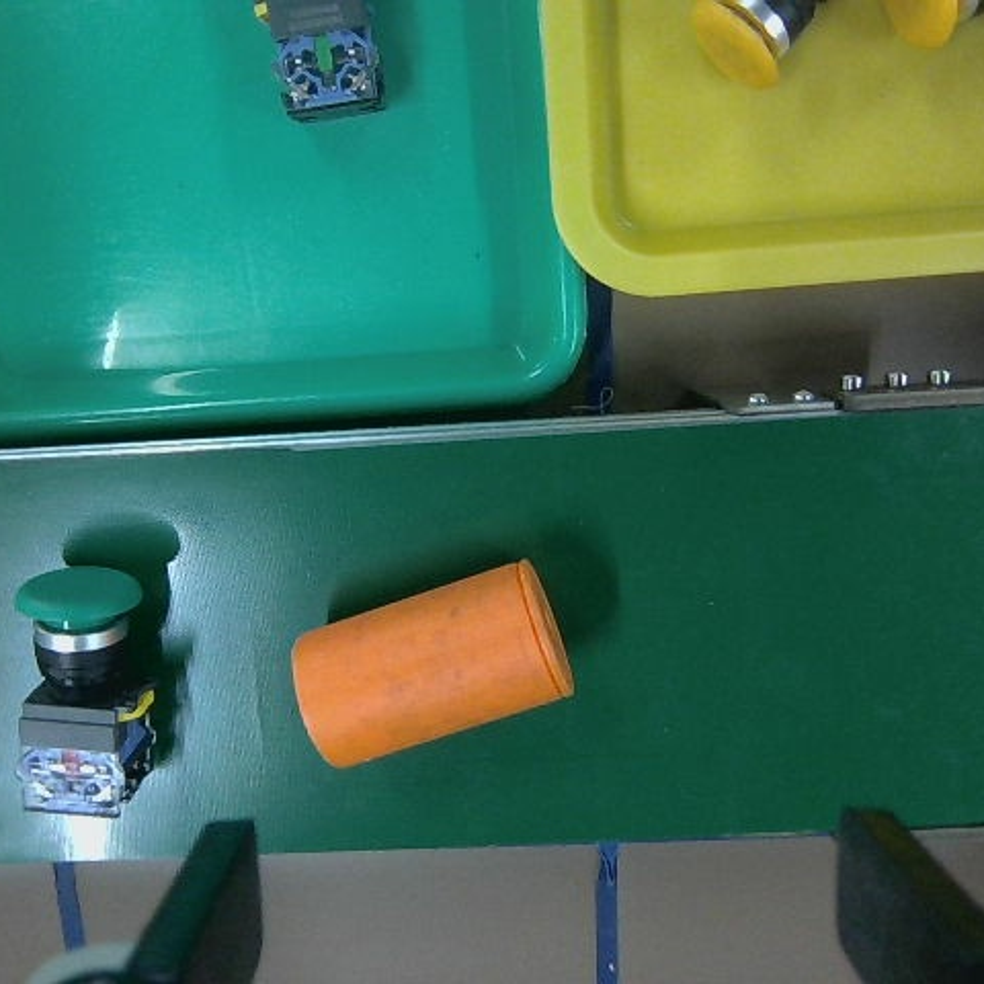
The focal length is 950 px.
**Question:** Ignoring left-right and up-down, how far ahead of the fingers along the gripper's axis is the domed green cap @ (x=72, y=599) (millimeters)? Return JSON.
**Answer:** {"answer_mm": 154}

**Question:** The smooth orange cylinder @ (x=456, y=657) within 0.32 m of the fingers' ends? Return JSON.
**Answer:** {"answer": true}

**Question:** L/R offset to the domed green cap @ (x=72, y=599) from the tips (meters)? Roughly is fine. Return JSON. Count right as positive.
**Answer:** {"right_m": -0.14}

